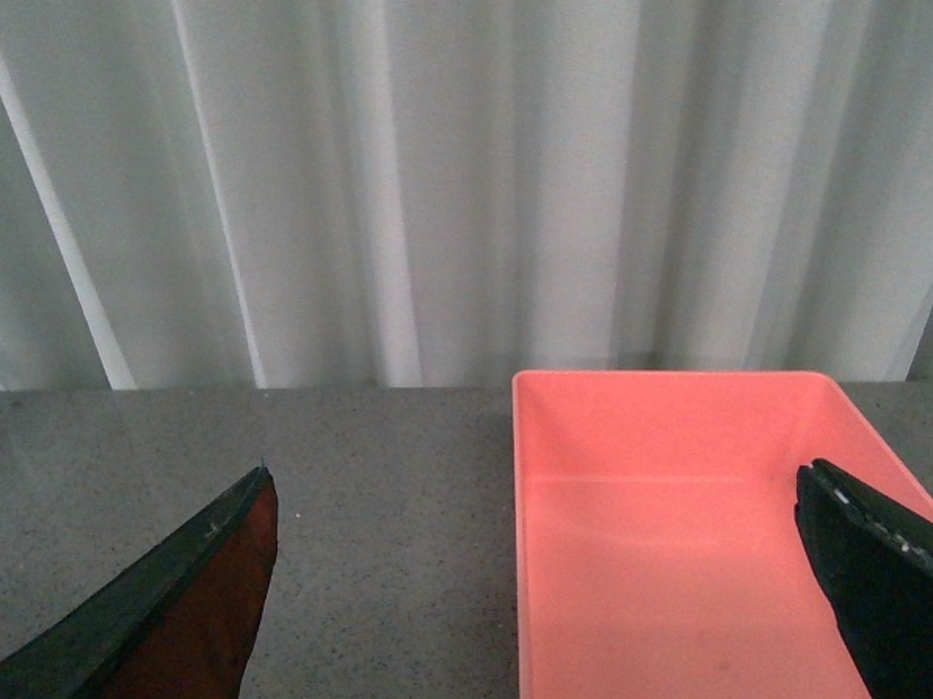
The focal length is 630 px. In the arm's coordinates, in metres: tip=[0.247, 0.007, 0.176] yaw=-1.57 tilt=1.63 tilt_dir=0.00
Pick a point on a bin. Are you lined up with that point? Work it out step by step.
Bin: pixel (676, 552)
Where the gripper would land if lowered vertically: below the image
Offset right in the image ≈ 0.135 m
Offset up in the image ≈ 0.263 m
Image right, in the arm's axes = (cos(yaw), sin(yaw)) = (cos(-1.57), sin(-1.57)) = (0.001, -1.000)
Image up, in the arm's axes = (-sin(yaw), cos(yaw)) = (1.000, 0.001)
Move = offset right * image right + offset up * image up = 0.135 * (0.001, -1.000) + 0.263 * (1.000, 0.001) = (0.263, -0.135) m
Target = tip + move = (0.247, 0.007) + (0.263, -0.135) = (0.510, -0.128) m
Length of the move = sqrt(0.263^2 + (-0.135)^2) = 0.296 m
Lined up (within 0.02 m)? 0.296 >= 0.02, so no
